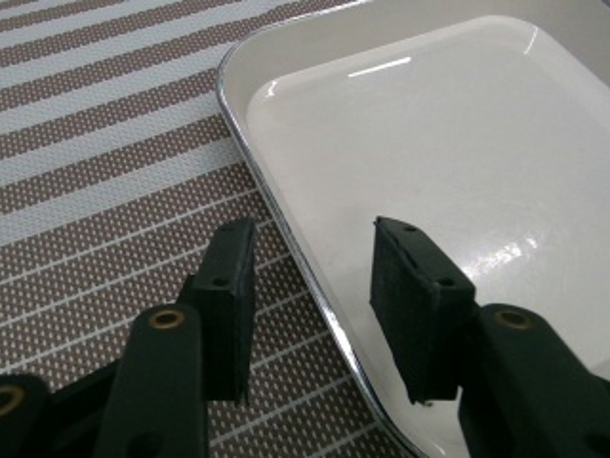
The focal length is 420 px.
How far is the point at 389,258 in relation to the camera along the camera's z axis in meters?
0.085

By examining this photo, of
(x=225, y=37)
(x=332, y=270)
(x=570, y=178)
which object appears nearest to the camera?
(x=332, y=270)

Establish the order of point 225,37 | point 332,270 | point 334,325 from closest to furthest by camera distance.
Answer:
point 334,325 < point 332,270 < point 225,37

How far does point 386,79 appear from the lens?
161mm

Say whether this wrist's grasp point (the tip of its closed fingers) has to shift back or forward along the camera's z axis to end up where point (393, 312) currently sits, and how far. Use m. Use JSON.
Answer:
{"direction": "back", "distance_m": 0.029}

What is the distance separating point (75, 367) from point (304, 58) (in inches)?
5.06

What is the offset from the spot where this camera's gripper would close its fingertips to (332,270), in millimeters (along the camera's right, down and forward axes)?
(7, 5, 8)

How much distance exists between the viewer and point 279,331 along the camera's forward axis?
0.371ft

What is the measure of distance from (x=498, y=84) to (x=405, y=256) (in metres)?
0.116

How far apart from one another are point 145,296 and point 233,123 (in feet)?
0.188

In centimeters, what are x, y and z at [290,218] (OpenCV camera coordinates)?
(-0.4, -0.3, 11.9)

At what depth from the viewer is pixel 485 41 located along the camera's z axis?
0.173 metres

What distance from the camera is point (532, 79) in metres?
0.166

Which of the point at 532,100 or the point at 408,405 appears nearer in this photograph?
the point at 408,405

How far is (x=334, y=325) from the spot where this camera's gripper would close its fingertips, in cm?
2.4

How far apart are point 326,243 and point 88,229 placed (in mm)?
73

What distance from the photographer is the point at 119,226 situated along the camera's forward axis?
124mm

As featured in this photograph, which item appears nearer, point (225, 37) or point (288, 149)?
point (288, 149)

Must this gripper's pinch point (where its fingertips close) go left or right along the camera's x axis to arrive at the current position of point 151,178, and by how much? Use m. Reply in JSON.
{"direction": "left", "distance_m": 0.051}

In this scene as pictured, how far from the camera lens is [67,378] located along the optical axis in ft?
0.336

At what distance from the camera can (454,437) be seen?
10.3 centimetres

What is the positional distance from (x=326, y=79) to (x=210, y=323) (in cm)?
11.7

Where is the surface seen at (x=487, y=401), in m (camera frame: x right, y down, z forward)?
(0.028, 0.026, 0.065)

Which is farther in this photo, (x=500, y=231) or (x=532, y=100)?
(x=532, y=100)

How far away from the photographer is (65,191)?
12.8 cm

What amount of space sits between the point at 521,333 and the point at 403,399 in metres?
0.048

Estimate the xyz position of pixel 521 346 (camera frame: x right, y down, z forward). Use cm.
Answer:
(3.2, 1.8, 6.5)
